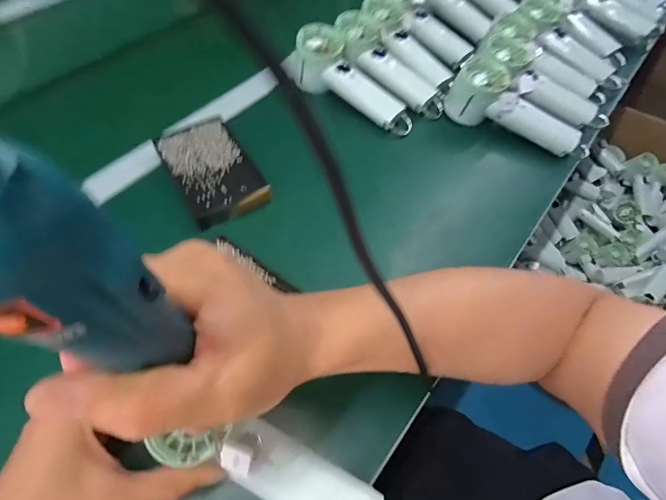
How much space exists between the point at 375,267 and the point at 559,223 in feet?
2.300

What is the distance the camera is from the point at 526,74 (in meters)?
0.500

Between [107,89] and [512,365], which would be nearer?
[512,365]

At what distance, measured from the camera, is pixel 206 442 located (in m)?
0.252

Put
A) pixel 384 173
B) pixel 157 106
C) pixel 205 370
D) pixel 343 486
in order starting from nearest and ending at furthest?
pixel 205 370
pixel 343 486
pixel 384 173
pixel 157 106

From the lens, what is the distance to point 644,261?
958 millimetres

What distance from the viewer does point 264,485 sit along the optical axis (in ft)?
0.799

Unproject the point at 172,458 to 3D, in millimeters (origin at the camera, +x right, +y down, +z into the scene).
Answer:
(-107, 139, 241)

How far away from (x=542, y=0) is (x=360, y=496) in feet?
2.371

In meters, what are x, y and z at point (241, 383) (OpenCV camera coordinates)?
(-0.037, 0.054, 0.148)

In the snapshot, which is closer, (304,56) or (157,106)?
(304,56)

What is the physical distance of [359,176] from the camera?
57.7 centimetres

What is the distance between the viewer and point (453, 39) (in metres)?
0.566

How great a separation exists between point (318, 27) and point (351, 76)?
0.085 metres

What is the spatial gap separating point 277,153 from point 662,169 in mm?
1161

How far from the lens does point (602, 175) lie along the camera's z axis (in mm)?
1048

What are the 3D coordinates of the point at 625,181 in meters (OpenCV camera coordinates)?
(0.879, -0.206, 1.092)

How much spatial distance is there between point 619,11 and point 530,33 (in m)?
0.262

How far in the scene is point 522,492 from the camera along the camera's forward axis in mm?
470

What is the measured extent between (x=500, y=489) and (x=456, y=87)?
53.7cm

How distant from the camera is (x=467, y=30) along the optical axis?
62.4cm

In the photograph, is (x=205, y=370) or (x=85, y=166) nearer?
(x=205, y=370)

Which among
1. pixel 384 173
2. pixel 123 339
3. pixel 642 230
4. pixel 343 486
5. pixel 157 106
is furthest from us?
pixel 642 230
